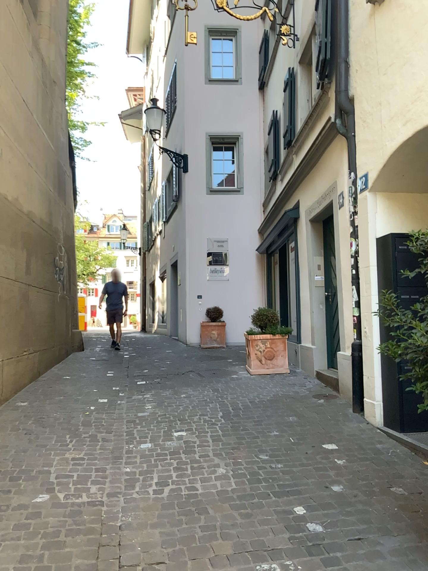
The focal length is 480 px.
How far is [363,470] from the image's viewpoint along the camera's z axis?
3.29 meters

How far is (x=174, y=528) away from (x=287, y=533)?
1.99 ft

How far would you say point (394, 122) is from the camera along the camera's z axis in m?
3.90

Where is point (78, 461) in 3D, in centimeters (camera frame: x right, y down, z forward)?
(-101, 131, 353)

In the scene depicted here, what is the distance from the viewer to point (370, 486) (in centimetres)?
304

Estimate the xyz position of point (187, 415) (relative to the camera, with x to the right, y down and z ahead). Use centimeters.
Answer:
(-27, 129, 473)

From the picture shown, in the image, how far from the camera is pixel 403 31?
3758 mm

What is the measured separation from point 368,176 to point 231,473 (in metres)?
2.80

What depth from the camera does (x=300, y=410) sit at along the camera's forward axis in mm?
4703

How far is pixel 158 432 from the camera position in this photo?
4203 mm

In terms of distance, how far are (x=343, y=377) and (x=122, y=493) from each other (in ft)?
9.04

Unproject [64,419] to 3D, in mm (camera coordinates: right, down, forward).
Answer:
(-1439, 1297, 4582)

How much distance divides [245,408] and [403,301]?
299cm

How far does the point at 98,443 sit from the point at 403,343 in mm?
2745

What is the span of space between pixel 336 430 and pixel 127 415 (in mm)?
2033

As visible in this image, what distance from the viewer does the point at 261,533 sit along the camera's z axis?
2523 millimetres

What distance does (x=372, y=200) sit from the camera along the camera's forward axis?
443 cm

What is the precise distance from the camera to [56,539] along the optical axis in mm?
2477
